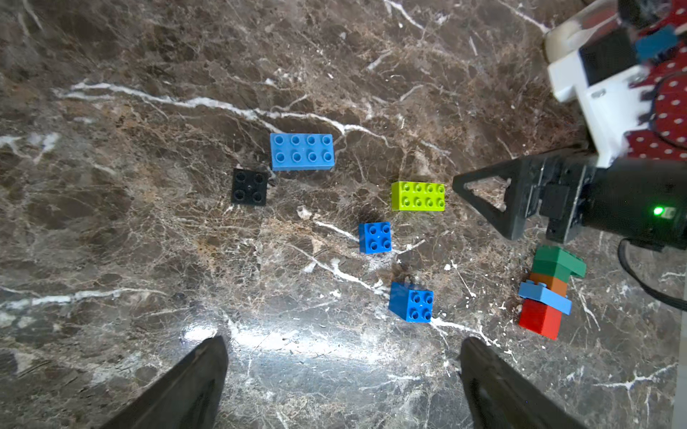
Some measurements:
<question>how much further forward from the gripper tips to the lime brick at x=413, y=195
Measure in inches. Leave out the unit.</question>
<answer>7.9</answer>
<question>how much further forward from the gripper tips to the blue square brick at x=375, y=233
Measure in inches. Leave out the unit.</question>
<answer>6.5</answer>
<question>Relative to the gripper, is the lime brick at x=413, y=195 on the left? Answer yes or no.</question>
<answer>no</answer>
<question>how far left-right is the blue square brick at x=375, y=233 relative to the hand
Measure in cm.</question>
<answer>4.0 to the right</answer>
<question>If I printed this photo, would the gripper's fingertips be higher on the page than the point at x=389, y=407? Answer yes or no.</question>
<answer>yes</answer>
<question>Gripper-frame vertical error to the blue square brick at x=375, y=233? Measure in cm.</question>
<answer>4.9 down</answer>
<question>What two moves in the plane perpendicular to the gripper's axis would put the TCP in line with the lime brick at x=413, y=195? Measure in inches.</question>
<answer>3.4 to the right, 0.9 down</answer>
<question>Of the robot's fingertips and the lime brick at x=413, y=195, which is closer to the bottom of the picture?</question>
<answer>the robot's fingertips</answer>
